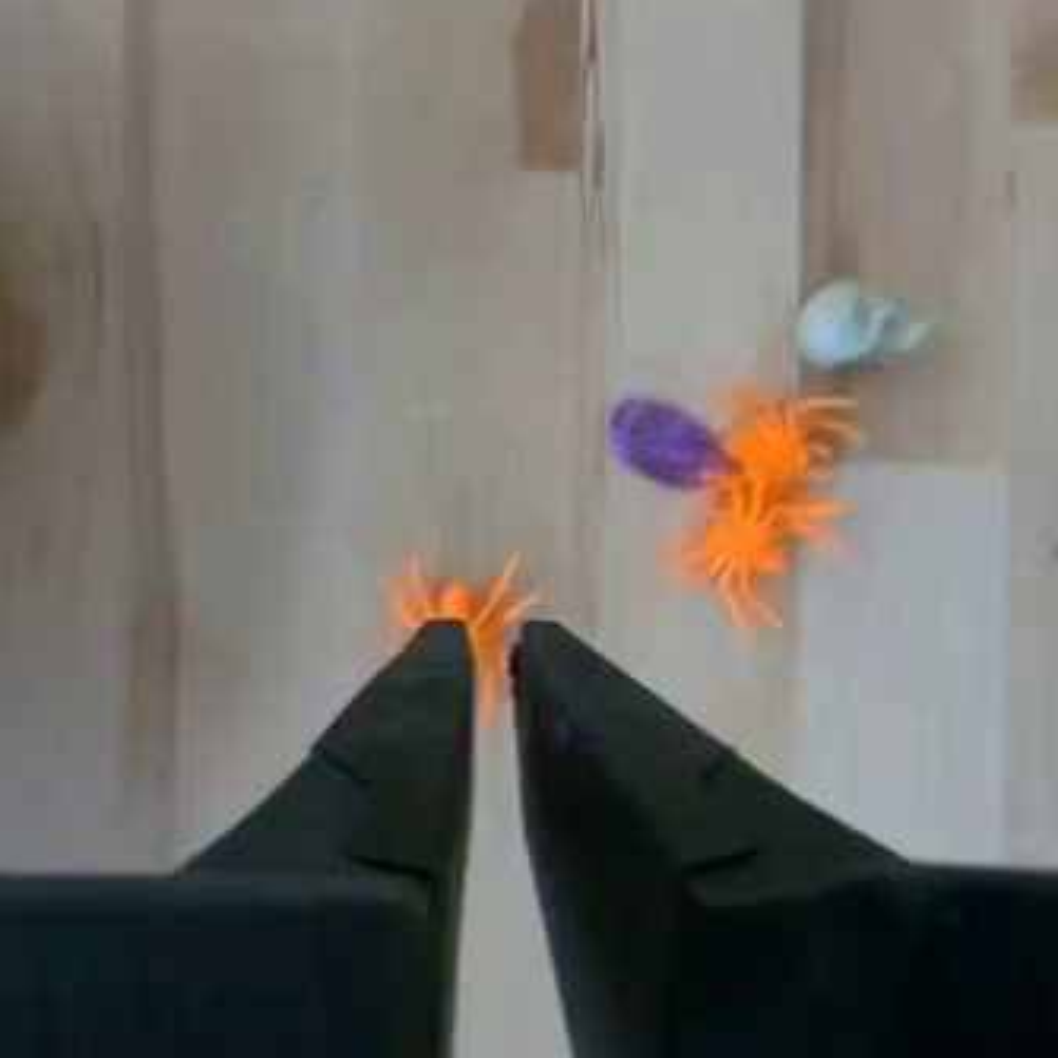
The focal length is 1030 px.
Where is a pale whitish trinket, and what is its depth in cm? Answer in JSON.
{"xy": [856, 327], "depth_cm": 19.0}
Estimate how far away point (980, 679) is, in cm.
20.6
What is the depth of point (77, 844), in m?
0.193
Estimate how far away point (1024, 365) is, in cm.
20.6
